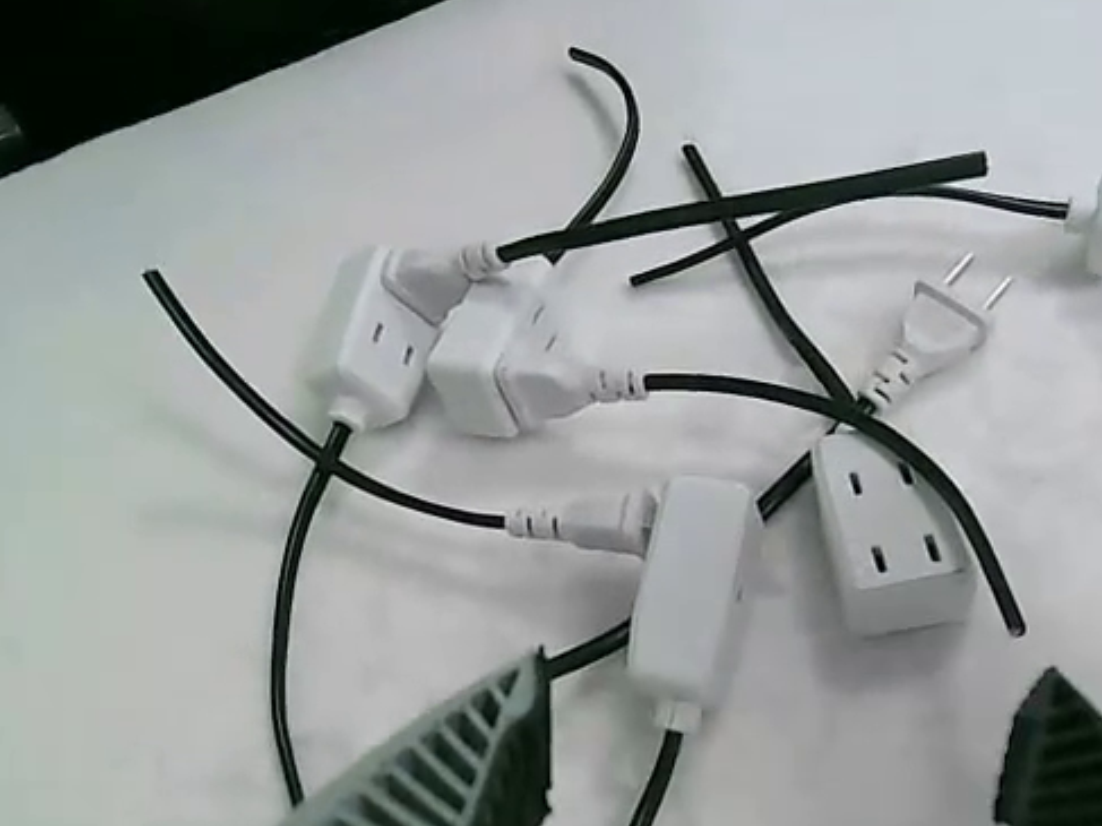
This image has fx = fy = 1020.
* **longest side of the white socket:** 4.4 cm
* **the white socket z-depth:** 22.9 cm
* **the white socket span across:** 2.8 cm
